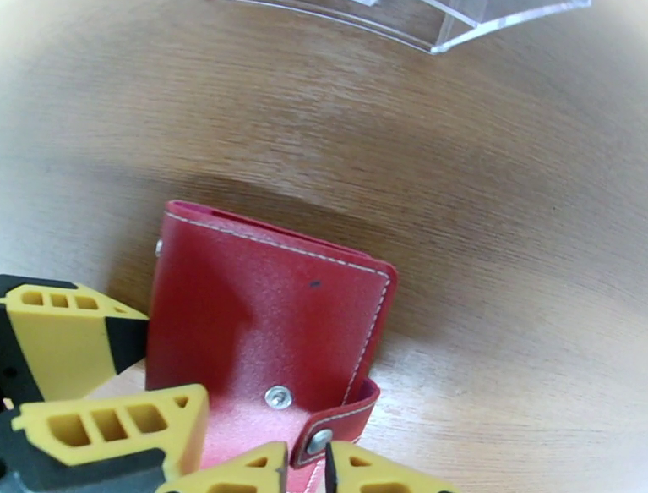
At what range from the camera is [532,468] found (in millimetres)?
131

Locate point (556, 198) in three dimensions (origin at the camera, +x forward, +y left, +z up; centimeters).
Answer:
(11.1, -8.7, 1.9)

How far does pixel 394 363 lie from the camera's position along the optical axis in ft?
0.412

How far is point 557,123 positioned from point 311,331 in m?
0.119

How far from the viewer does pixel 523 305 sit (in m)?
0.119

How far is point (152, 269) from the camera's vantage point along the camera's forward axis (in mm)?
127

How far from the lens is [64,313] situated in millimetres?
91

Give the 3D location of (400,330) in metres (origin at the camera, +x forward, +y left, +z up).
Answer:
(0.123, -0.027, -0.030)

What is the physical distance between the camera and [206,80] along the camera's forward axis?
0.372ft

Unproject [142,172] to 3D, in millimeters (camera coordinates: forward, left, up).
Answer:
(121, 69, 29)

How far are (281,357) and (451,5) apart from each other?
0.122 m

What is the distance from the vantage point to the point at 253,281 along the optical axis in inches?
4.23

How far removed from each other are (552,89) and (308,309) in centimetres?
12.4

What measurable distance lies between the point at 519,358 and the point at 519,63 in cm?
11.5

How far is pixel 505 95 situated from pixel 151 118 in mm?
131

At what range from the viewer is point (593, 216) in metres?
0.110

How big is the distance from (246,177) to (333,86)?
0.043 m

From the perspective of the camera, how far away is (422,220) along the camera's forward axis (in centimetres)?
11.7
